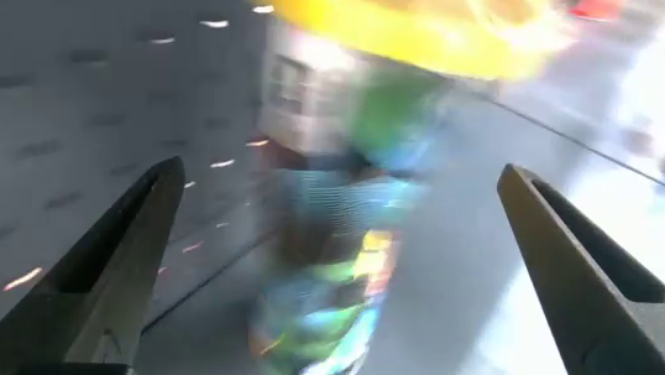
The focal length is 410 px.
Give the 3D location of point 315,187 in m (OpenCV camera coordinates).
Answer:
(-0.005, 0.000, 0.128)

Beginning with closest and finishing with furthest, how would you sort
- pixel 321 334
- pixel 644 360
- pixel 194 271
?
pixel 644 360, pixel 321 334, pixel 194 271

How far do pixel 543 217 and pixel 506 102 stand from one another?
1.497 ft

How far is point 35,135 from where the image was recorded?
124 mm

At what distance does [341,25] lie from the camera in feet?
0.317

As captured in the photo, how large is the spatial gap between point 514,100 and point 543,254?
0.465m

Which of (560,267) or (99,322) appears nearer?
(99,322)

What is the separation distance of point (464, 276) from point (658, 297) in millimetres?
225

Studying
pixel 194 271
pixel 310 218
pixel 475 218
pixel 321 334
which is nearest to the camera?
pixel 310 218

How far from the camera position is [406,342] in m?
0.253

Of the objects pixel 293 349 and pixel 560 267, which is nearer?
pixel 560 267

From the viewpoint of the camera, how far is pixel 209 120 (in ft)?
0.611

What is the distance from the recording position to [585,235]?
0.096 m

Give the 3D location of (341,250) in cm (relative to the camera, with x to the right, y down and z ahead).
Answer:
(0.3, 2.2, 14.2)

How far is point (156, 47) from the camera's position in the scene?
144mm

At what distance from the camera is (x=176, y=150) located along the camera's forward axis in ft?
0.582

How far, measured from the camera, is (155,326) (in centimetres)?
22.7

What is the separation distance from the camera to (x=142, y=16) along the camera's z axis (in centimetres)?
13.4

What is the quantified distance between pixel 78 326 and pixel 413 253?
26.3 cm

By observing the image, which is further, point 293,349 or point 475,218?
point 475,218

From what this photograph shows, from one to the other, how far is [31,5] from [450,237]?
11.68 inches

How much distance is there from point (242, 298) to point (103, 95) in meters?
0.154

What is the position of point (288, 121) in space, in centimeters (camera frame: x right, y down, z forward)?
(-1.3, -2.0, 12.2)
